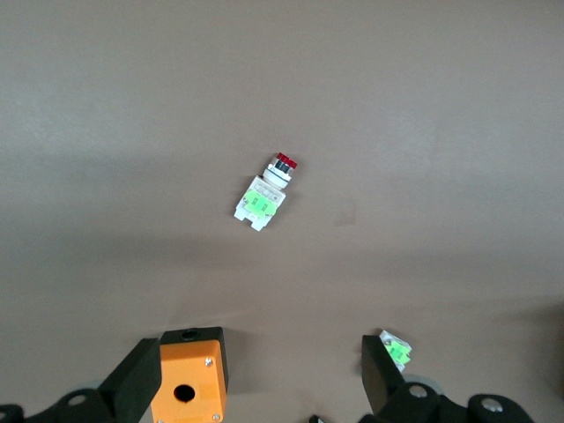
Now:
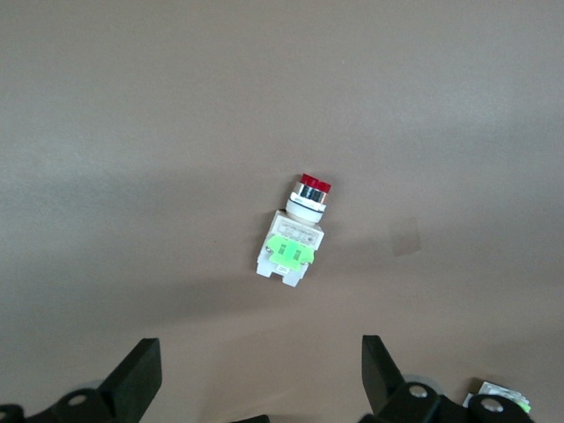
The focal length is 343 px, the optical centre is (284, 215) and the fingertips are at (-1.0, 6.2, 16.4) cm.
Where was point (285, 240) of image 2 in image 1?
[258, 195]
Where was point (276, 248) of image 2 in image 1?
[250, 200]
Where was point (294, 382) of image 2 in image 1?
[247, 306]
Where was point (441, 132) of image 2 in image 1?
[382, 143]
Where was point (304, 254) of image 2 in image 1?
[269, 207]
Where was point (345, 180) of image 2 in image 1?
[308, 163]
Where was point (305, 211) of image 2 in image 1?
[276, 178]
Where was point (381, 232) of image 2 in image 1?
[328, 205]
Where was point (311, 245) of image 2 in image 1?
[275, 202]
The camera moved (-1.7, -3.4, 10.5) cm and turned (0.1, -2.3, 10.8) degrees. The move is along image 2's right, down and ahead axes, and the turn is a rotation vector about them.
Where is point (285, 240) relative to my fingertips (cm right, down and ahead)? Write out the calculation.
In image 1: (258, 195)
Lens distortion: small
With the camera's turn undone = (258, 195) rotated by (-0.1, 2.3, -10.8) degrees = (269, 200)
Disparity in y = 200 − 240 = -40 px
Pixels from centre = 200 − 215 = -15 px
Depth = (focal length × move down − pixels from centre × move ahead) / disparity = (343 × (-3.4) − (-15) × 10.5) / (-40) = (-1166.2 − (-157.5)) / (-40) = -1008.7 / (-40) = 25.2 cm
Right of the camera = (x − centre x) × depth / focal length = (285 − 284) × 25.2 / 343 = 0.1 cm
Down from the camera = (y − centre y) × depth / focal length = (240 − 215) × 25.2 / 343 = 1.8 cm
Offset = (right, down, depth) − fingertips = (0.1, 1.8, 25.2) − (-1.0, 6.2, 16.4) = (1.1, -4.4, 8.8) cm
Between the fingers? no
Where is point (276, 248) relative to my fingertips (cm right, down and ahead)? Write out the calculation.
In image 1: (250, 200)
Lens distortion: small
With the camera's turn undone = (250, 200) rotated by (-0.1, 2.3, -10.8) degrees = (262, 206)
Disparity in y = 206 − 248 = -42 px
Pixels from centre = 206 − 215 = -9 px
Depth = (focal length × move down − pixels from centre × move ahead) / disparity = (343 × (-3.4) − (-9) × 10.5) / (-42) = (-1166.2 − (-94.5)) / (-42) = -1071.7 / (-42) = 25.5 cm
Right of the camera = (x − centre x) × depth / focal length = (276 − 284) × 25.5 / 343 = -0.6 cm
Down from the camera = (y − centre y) × depth / focal length = (248 − 215) × 25.5 / 343 = 2.5 cm
Offset = (right, down, depth) − fingertips = (-0.6, 2.5, 25.5) − (-1.0, 6.2, 16.4) = (0.4, -3.7, 9.1) cm
Between the fingers? no
